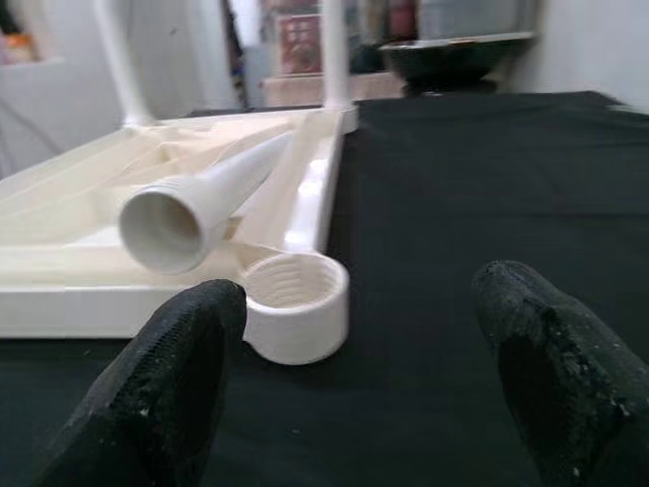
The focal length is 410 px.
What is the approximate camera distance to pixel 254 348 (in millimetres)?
229

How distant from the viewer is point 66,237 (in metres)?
0.369

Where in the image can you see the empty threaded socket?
[295,303]

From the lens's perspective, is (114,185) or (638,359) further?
(114,185)

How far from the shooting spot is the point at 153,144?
0.554 metres

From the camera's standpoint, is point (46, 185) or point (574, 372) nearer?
point (574, 372)

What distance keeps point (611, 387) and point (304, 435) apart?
149 millimetres

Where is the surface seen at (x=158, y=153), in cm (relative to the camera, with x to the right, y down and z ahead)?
(-21.2, -10.9, 52.4)

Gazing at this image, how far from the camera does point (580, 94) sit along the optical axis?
0.771 m

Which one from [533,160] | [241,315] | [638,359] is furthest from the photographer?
[533,160]

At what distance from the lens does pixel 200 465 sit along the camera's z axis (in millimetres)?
74

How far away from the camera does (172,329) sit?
0.071 metres

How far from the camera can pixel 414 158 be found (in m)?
0.517

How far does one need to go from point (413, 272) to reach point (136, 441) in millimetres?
257

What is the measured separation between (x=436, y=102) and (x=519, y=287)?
77.4 cm

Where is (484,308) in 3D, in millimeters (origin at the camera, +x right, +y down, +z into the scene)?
(37, 16, 94)

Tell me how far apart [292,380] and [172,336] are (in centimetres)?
15.3

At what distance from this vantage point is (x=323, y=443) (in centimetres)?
18.1
